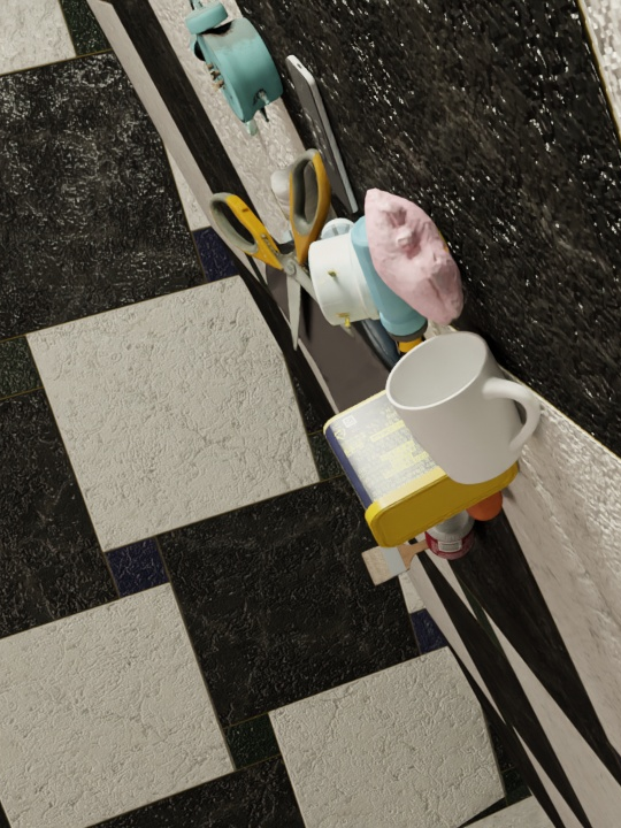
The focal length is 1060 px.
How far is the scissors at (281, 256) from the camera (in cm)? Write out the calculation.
Edge pixels: (299, 156), (297, 346)
Physical size across the view ≈ 18.5 cm
Size in pixels = √((299 − 297)² + (346 − 156)²) = 190 px
Distance = focal length × physical size / size in pixels = 1060 × 18.5 / 190 = 103.2 cm
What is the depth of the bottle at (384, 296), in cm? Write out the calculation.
Edge pixels: (352, 226), (421, 336)
Physical size across the view ≈ 10.7 cm
Size in pixels = √((421 − 352)² + (336 − 226)²) = 130 px
Distance = focal length × physical size / size in pixels = 1060 × 10.7 / 130 = 87.2 cm
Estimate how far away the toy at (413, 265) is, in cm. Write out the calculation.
Edge pixels: (373, 188), (449, 325)
Physical size across the view ≈ 10.7 cm
Size in pixels = √((449 − 373)² + (325 − 188)²) = 157 px
Distance = focal length × physical size / size in pixels = 1060 × 10.7 / 157 = 72.2 cm
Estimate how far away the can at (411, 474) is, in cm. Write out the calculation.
Edge pixels: (373, 538), (517, 464)
Physical size across the view ≈ 13.8 cm
Size in pixels = √((517 − 373)² + (538 − 464)²) = 162 px
Distance = focal length × physical size / size in pixels = 1060 × 13.8 / 162 = 90.3 cm
